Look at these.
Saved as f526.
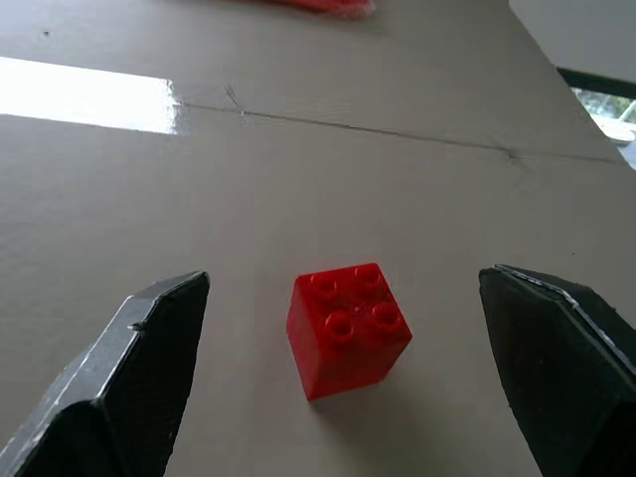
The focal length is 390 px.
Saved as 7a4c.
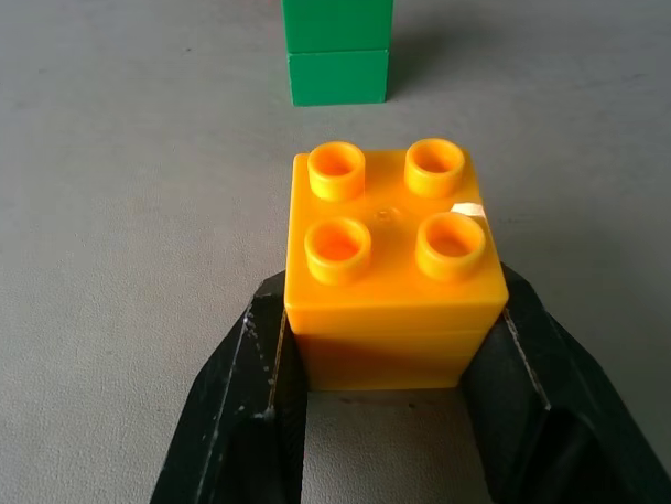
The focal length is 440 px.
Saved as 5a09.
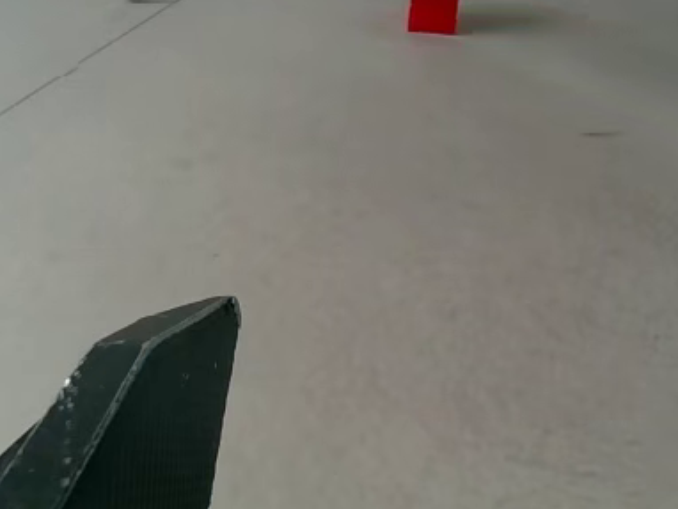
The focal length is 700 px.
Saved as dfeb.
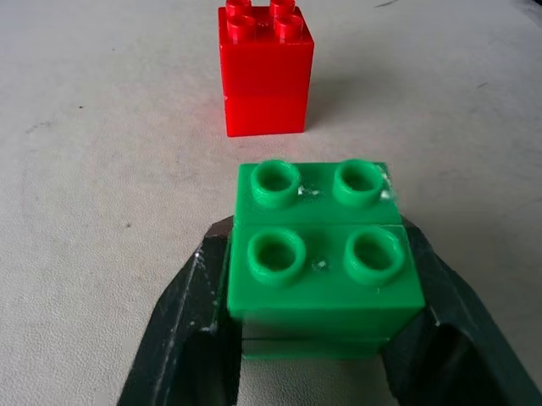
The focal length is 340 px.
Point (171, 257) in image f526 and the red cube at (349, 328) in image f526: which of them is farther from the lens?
point (171, 257) in image f526
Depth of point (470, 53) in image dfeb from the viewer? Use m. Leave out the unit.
0.176
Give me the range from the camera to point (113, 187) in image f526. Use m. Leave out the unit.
0.176
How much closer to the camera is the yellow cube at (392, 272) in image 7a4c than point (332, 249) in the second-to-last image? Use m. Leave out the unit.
0.222
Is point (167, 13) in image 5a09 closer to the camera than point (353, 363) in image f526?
No.
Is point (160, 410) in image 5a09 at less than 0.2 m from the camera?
Yes.
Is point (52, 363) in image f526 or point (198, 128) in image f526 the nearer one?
point (52, 363) in image f526
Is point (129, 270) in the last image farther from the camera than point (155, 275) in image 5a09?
No.
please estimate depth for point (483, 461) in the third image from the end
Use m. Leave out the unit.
0.074
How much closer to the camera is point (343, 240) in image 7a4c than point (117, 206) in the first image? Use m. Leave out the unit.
0.099
